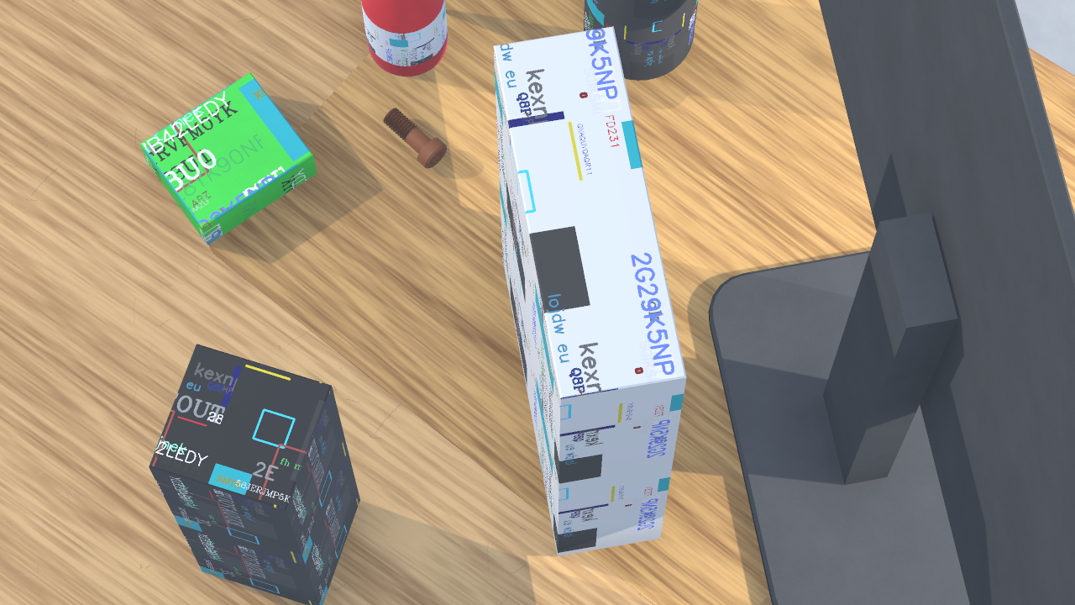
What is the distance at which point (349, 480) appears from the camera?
56.13 inches

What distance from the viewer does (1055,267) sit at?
3.408 ft

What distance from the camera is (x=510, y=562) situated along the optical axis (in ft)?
4.827

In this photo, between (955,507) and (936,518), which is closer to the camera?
(955,507)

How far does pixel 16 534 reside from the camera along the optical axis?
1.478m

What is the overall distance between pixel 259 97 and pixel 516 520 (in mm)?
296

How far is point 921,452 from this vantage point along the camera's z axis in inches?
58.34

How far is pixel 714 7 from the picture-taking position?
1.590 metres

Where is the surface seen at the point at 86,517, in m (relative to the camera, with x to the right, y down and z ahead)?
(-0.258, 0.123, 1.481)

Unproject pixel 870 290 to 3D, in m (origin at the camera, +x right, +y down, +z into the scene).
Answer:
(0.167, -0.006, 1.294)

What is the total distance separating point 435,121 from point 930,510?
1.236ft

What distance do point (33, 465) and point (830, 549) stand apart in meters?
0.459

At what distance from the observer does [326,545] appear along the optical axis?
1.413m

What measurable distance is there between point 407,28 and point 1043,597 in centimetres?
55.0

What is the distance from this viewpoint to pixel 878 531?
1.466 m

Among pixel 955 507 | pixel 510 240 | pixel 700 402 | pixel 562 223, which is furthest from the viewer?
pixel 700 402

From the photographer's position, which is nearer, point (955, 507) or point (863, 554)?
point (955, 507)
